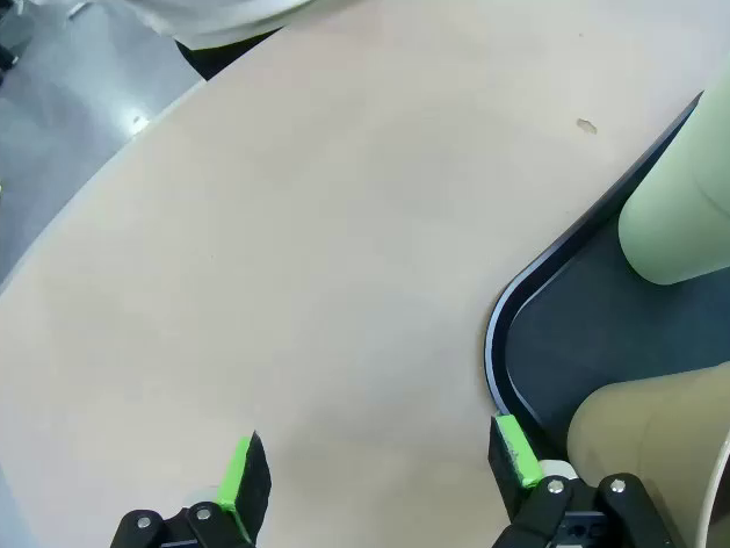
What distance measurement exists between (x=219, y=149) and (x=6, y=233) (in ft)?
6.80

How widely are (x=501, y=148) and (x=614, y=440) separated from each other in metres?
0.19

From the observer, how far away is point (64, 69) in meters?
1.74

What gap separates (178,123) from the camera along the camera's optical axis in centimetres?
31.2

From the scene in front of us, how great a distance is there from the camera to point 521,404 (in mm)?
226

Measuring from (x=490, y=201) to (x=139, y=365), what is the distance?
0.27 metres

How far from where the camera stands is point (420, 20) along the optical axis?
29.9 centimetres

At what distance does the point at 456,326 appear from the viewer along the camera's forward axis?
0.24m

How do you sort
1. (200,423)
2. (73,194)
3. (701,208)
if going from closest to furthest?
(701,208) < (200,423) < (73,194)

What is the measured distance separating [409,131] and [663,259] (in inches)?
7.20

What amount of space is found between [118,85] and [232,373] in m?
1.95

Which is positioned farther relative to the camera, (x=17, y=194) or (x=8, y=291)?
(x=17, y=194)

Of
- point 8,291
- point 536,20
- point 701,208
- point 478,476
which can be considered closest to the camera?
point 701,208

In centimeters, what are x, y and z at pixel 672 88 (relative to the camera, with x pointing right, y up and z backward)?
(25.2, 15.2, -25.3)

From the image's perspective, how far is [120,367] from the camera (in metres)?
0.27

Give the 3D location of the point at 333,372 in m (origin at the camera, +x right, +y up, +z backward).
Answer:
(-0.019, -0.059, -0.249)

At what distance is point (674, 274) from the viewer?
0.646ft

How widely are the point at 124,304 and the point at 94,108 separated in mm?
1879

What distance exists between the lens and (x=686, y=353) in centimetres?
21.0

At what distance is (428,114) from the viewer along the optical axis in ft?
0.91

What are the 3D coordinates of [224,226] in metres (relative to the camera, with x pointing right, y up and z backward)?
(-0.098, 0.033, -0.281)

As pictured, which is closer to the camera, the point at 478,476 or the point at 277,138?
the point at 478,476

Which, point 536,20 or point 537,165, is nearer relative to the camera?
point 537,165
